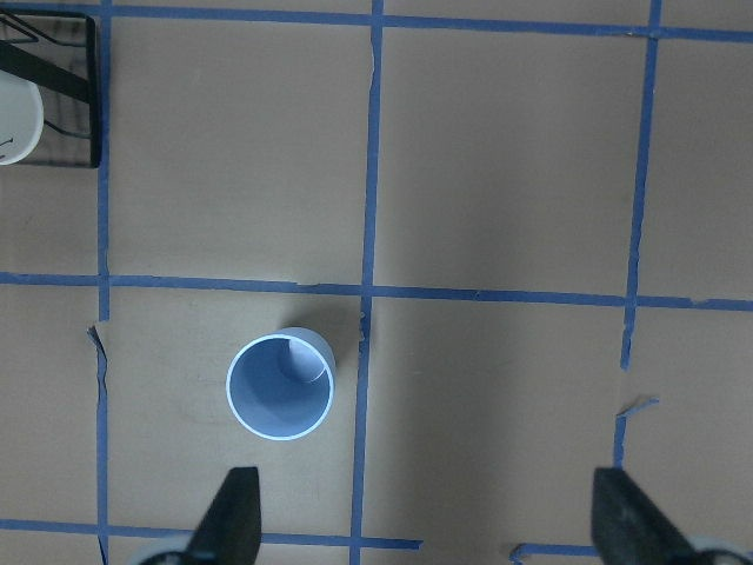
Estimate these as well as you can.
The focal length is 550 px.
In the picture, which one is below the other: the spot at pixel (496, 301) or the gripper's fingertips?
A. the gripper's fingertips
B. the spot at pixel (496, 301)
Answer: A. the gripper's fingertips
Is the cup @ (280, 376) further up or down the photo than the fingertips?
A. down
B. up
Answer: B. up
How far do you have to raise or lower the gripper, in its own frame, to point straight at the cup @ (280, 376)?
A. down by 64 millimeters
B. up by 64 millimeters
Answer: A. down by 64 millimeters
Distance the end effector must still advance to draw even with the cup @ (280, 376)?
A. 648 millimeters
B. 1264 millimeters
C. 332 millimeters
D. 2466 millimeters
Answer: C. 332 millimeters
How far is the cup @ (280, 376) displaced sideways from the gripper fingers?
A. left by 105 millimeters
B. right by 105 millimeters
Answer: A. left by 105 millimeters
